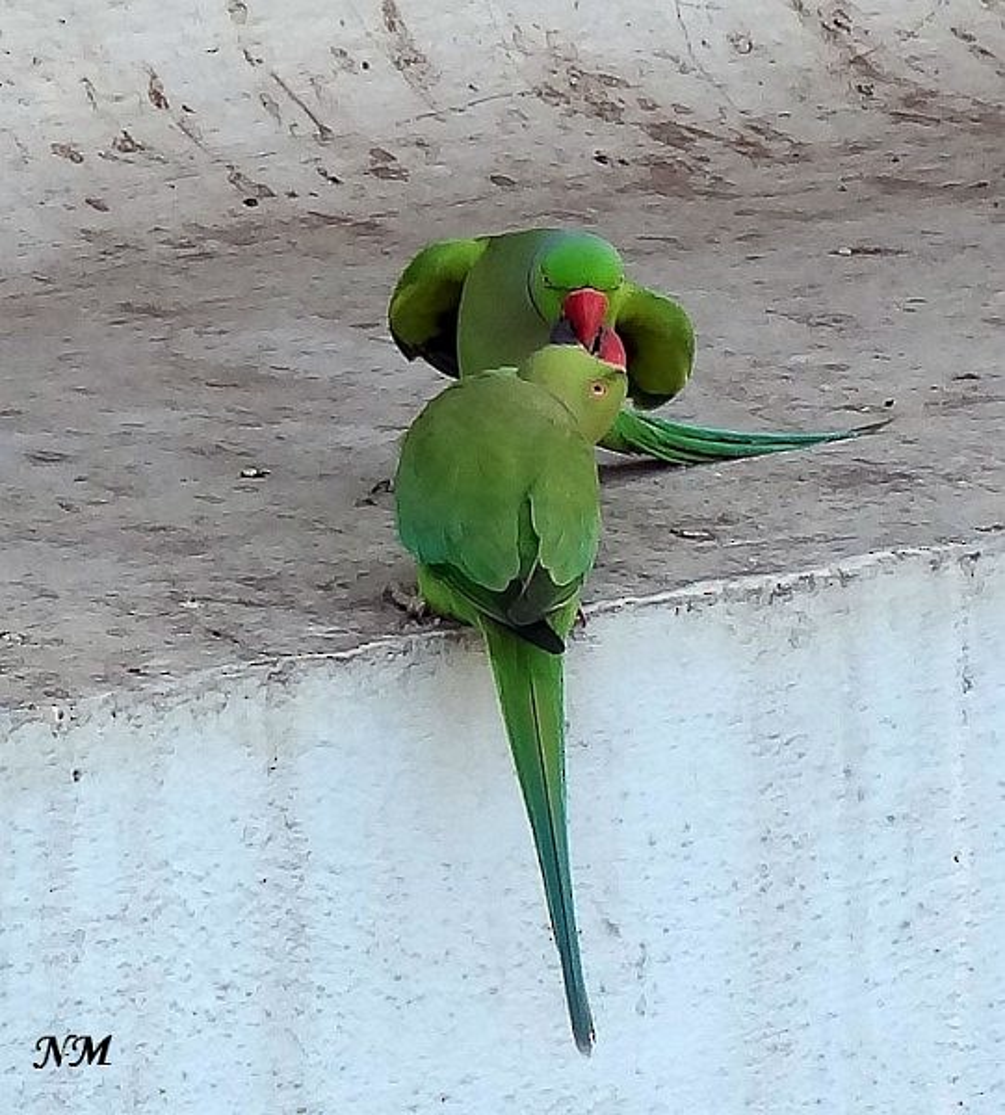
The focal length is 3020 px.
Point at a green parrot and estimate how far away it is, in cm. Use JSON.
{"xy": [517, 565], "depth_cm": 129.8}
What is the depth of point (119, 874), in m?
1.330
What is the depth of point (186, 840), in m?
1.339
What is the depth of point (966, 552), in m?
1.474
